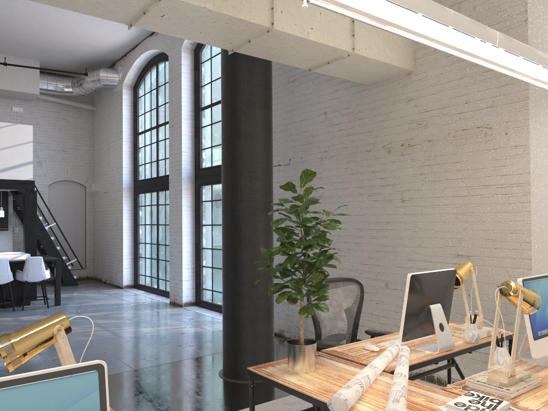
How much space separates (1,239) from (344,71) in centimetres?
986

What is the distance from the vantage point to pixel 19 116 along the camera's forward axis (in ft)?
38.7

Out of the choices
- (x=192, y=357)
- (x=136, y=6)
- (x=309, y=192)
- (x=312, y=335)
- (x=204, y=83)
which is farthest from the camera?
(x=204, y=83)

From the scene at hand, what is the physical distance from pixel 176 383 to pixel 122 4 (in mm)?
3319

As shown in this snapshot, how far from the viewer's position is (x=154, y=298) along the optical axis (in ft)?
31.4

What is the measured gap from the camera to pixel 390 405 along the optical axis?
1849 millimetres

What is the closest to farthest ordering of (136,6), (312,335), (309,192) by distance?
(309,192) → (136,6) → (312,335)

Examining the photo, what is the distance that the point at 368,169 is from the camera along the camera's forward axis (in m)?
5.11

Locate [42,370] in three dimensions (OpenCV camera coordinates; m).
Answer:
(-0.53, 0.36, 1.09)

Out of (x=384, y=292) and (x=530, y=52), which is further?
(x=384, y=292)

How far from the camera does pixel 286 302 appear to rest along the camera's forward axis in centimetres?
622

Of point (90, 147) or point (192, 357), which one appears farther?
point (90, 147)

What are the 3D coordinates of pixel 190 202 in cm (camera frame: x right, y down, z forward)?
(-154, -19, 872)

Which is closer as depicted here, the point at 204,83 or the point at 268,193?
the point at 268,193

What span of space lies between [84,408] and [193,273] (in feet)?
25.3

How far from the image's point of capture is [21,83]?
11.1 m

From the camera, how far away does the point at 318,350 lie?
335cm

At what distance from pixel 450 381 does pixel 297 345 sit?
1869mm

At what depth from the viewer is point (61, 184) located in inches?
490

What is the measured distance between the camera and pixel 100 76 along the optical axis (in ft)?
36.4

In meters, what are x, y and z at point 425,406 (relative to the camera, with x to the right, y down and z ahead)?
(0.65, 0.83, 2.03)

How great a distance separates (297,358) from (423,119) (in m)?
2.97

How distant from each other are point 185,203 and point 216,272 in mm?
1411
